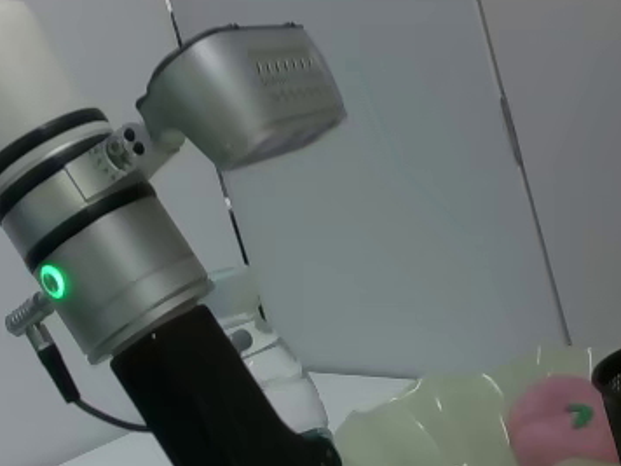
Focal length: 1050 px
Prompt: Estimate how far from the lens the point at (260, 234) is.
Response: 102.6 centimeters

Prompt: Say the depth of the point at (590, 227).
Response: 69.2 centimeters

Prompt: How far into the scene is the point at (293, 365), counting from the camera?
Response: 48.9 centimeters

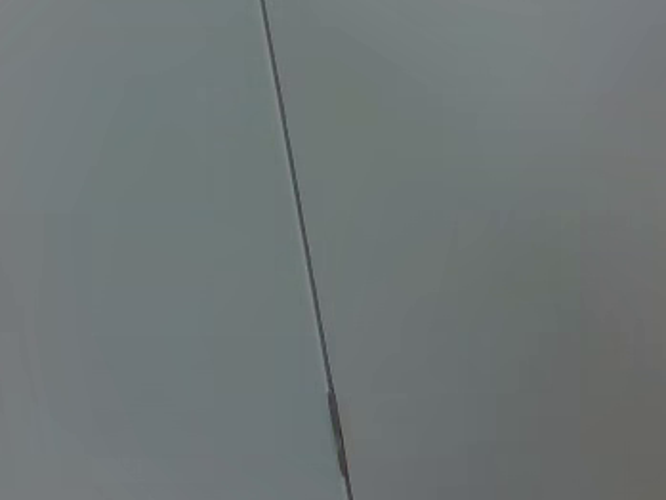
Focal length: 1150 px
Prompt: Estimate how far from the lens the point at (71, 407) is.
Response: 84.2 centimeters

Prompt: Say the depth of the point at (432, 487).
Response: 62.5 centimeters

Prompt: How far into the scene is the point at (605, 439), counting from the camera?
Response: 55.3 centimeters

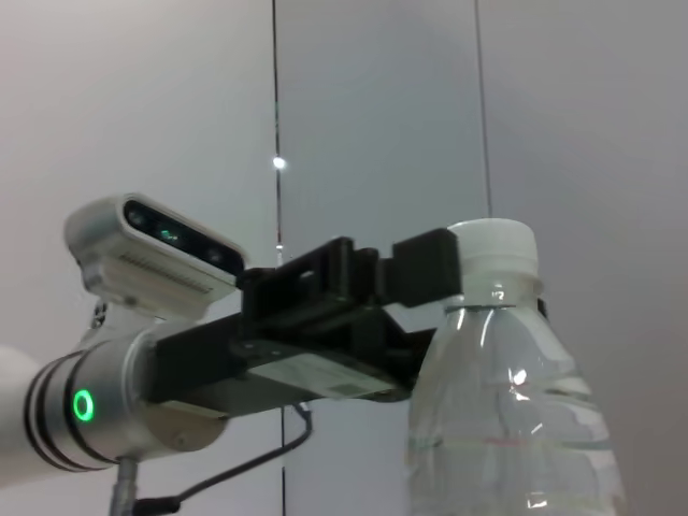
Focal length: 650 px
Prompt: Estimate how far from the lens the point at (459, 34) is.
Response: 69.7 centimeters

Prompt: Say the depth of the point at (108, 27).
Response: 84.8 centimeters

Prompt: How far into the scene is the point at (261, 430), counting from the camera?
Response: 91.2 centimeters

